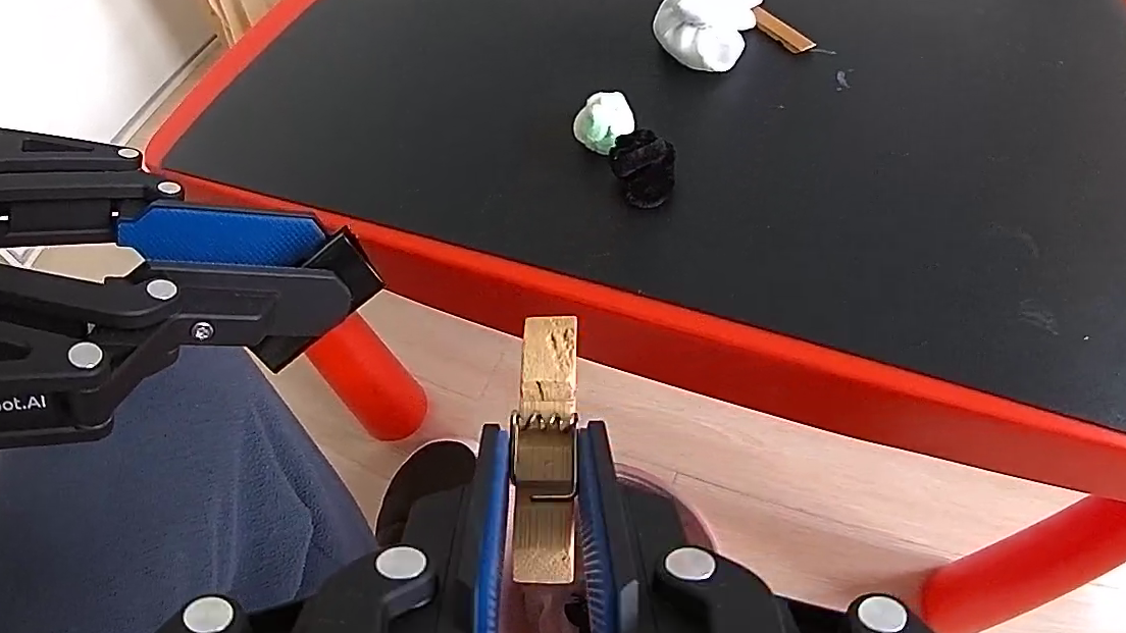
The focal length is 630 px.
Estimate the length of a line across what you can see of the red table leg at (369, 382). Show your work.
Real span ≈ 7.5 cm
Edge pixels: (345, 404), (397, 359)
Span in pixels = √((397 - 345)² + (404 - 359)²) = 69 px
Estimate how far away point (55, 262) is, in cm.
110.8
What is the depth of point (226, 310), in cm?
12.8
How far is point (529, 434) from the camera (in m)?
0.124
